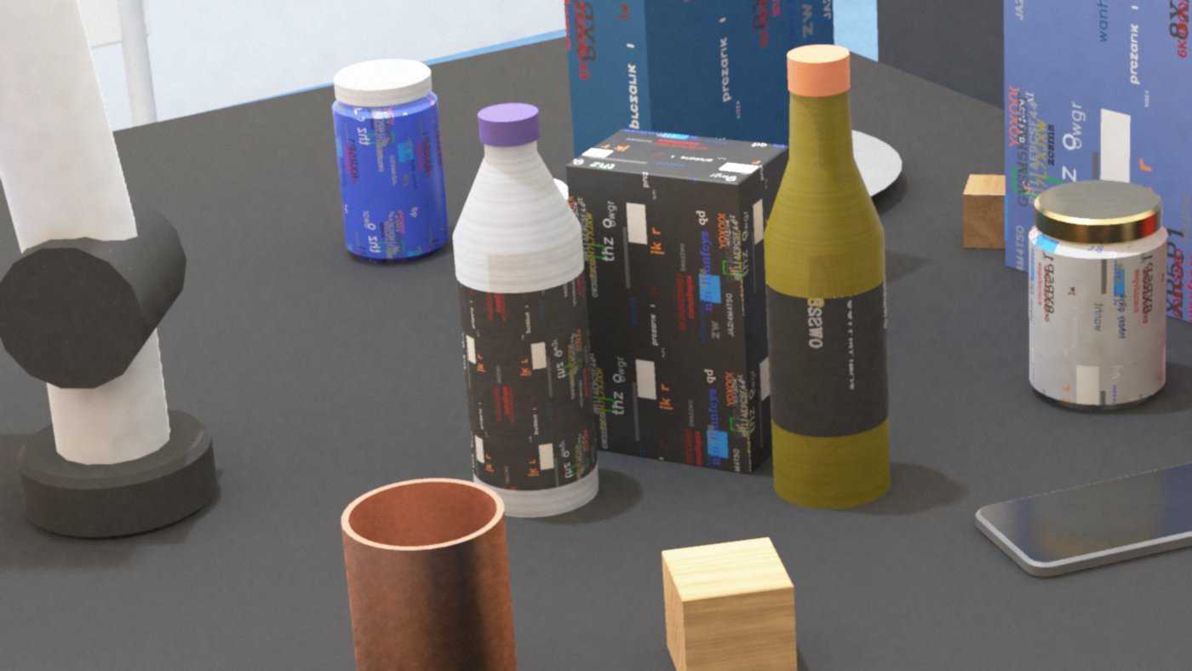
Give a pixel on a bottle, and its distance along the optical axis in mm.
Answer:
(524, 326), 1359 mm

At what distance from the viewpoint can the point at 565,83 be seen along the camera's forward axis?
2.112 meters

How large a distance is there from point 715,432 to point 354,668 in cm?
26.3

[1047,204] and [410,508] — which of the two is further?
[1047,204]

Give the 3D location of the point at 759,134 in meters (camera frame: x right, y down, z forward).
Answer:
(0.095, -0.118, 1.597)

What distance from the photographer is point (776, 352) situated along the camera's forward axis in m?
1.371

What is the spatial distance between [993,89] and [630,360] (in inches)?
35.87

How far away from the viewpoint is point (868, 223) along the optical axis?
1343 millimetres

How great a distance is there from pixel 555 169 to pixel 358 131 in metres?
0.230

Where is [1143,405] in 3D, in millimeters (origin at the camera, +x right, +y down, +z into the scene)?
(297, 38, 1481)

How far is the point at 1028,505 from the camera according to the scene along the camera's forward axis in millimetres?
1358

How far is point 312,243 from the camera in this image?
1807 millimetres

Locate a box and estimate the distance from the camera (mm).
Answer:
(679, 295), 1410 mm

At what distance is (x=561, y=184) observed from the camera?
1801 millimetres

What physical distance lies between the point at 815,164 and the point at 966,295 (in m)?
0.340

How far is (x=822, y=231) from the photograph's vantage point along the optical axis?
133.4cm

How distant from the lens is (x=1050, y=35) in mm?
1604

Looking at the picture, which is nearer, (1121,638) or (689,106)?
(1121,638)

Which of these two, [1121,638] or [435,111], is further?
[435,111]
